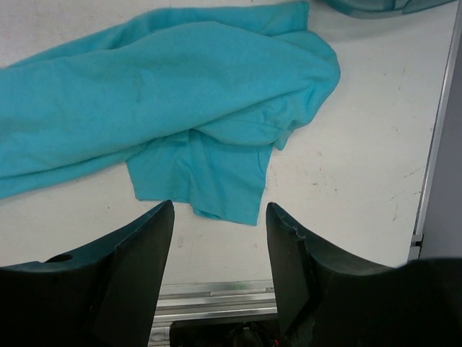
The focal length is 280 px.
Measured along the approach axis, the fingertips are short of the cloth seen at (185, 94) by 15.0 centimeters.
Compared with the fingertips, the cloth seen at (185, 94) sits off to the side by 3.9 centimeters left.
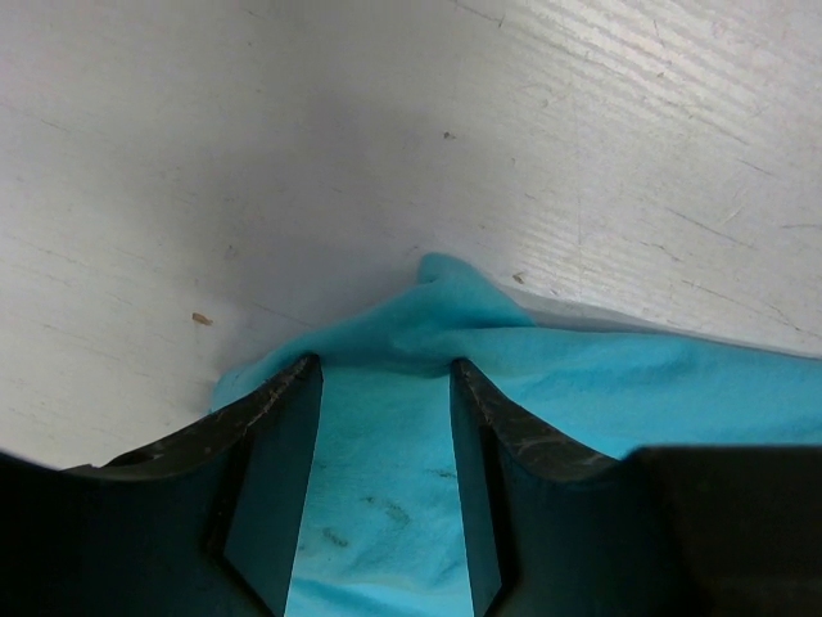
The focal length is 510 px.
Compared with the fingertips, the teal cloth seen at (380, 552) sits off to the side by 0.3 centimeters left.
